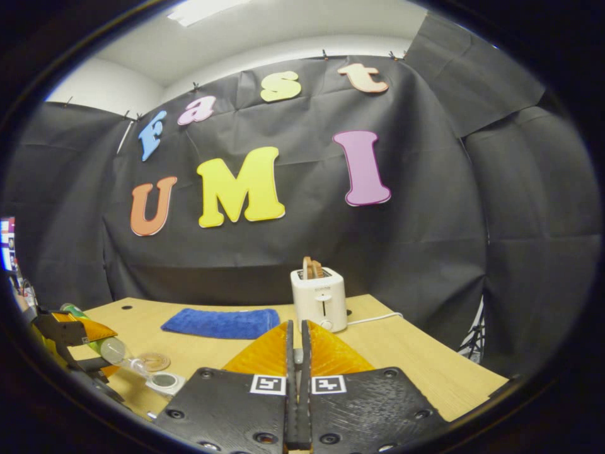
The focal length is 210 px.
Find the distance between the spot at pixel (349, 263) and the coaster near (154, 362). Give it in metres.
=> ~0.654 m
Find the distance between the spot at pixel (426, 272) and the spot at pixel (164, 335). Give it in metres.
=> ~0.833 m
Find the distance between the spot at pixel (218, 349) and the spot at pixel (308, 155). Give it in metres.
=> ~0.715 m
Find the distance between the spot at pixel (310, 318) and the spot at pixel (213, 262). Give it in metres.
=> ~0.460 m
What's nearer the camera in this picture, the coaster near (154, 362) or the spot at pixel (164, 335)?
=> The coaster near (154, 362) is nearer.
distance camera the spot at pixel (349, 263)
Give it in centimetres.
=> Roughly 67.0 cm.
